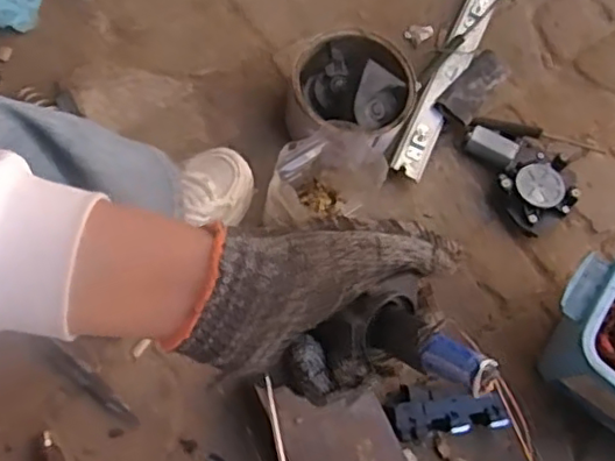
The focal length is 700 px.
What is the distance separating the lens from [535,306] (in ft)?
2.889

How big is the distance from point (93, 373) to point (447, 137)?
535 millimetres

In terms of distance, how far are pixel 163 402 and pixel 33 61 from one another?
46.6 centimetres

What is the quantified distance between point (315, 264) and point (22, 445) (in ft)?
1.996

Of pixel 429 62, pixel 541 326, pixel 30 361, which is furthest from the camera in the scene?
pixel 429 62

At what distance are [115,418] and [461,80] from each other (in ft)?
2.014

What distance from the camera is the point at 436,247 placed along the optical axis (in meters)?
0.329

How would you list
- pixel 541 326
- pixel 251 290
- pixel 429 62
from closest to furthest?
pixel 251 290, pixel 541 326, pixel 429 62

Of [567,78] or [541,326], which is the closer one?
[541,326]

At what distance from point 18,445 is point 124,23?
21.65 inches

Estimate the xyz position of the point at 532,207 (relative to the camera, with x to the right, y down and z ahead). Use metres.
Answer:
(0.281, -0.028, 0.883)

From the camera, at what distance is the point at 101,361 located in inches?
30.14

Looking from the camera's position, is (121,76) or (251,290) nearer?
(251,290)

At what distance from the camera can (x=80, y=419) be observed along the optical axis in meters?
0.764

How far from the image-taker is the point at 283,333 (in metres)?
0.306

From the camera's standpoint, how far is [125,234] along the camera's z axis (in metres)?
0.296

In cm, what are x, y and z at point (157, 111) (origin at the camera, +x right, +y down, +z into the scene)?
(-19.3, -15.3, 89.6)

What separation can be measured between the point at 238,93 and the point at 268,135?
0.233 feet

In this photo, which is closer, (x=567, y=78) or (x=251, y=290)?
(x=251, y=290)

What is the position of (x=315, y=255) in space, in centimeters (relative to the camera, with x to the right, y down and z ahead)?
(0.3, 1.1, 29.5)

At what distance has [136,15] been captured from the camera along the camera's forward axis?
0.937 m

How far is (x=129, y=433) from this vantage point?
76.6cm

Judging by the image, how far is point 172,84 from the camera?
911 mm
